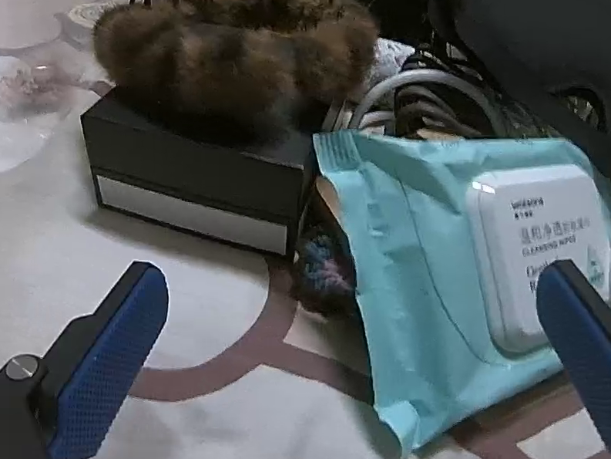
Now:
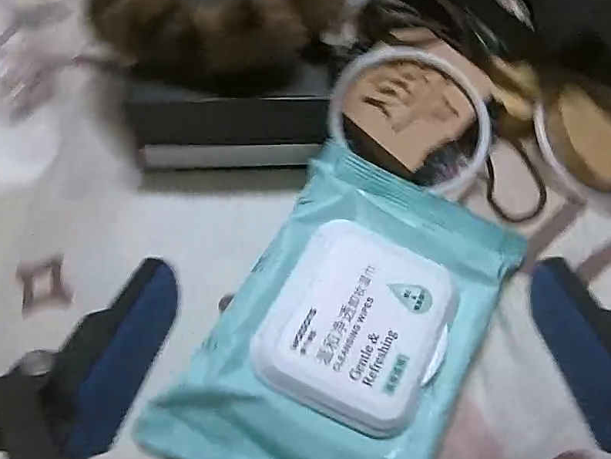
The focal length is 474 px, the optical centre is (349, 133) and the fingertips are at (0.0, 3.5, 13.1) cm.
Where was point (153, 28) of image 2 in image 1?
[138, 46]
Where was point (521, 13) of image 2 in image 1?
[588, 116]
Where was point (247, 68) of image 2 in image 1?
[221, 113]
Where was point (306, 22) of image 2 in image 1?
[298, 74]
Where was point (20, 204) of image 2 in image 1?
out of view
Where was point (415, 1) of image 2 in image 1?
[453, 101]
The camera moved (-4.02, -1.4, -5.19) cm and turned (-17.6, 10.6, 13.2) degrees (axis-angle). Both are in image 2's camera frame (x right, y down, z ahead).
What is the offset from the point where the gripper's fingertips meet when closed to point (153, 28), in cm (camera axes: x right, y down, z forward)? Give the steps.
In image 1: (138, 46)
Lens distortion: significant, but it mostly cancels in the depth
Without the rotation = (138, 46) rotated by (17.6, -10.6, -13.2) degrees = (-45, -62)
Shift in x = -45 - 153 = -198 px
Pixels from centre = -45 - 349 = -394 px
Depth = (focal length * move right - pixels from centre * move ahead) / shift = (474 * (-4.02) - (-394) * (-5.19)) / (-198) = (-1905.48 - 2044.86) / (-198) = -3950.34 / (-198) = 20.0 cm
Right of the camera ≈ -8.9 cm
Down from the camera ≈ -4.8 cm
From the fingertips = (right, down, depth) - fingertips = (-8.9, -4.8, 20.0) - (0.0, 3.5, 13.1) = (-8.9, -8.3, 6.9) cm
Would the fingertips close on that exact spot? no
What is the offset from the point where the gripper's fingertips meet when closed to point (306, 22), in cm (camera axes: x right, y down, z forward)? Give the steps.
In image 1: (298, 74)
Lens distortion: small
Without the rotation = (298, 74) rotated by (17.6, -10.6, -13.2) degrees = (165, -63)
Shift in x = 165 - 306 = -141 px
Pixels from centre = 165 - 349 = -184 px
Depth = (focal length * move right - pixels from centre * move ahead) / shift = (474 * (-4.02) - (-184) * (-5.19)) / (-141) = (-1905.48 - 954.96) / (-141) = -2860.44 / (-141) = 20.3 cm
Right of the camera = (x - centre x) * depth / focal length = (306 - 349) * 20.3 / 474 = -1.8 cm
Down from the camera = (y - centre y) * depth / focal length = (22 - 133) * 20.3 / 474 = -4.8 cm
From the fingertips = (right, down, depth) - fingertips = (-1.8, -4.8, 20.3) - (0.0, 3.5, 13.1) = (-1.8, -8.3, 7.2) cm
Would the fingertips close on that exact spot? no
